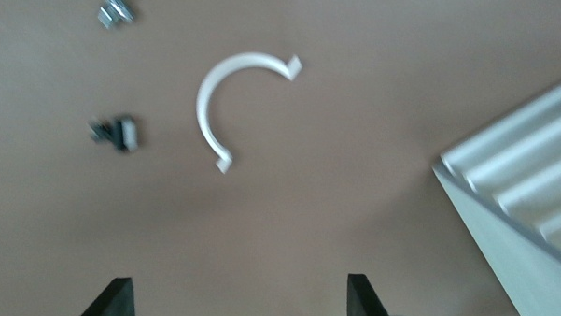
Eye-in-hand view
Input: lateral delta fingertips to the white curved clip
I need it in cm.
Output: Roughly 2.6 centimetres to the left.
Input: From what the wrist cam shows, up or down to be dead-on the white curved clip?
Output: It has to go up to point at the white curved clip.
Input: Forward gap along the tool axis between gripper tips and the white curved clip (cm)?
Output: Roughly 36.7 centimetres ahead of the tips.
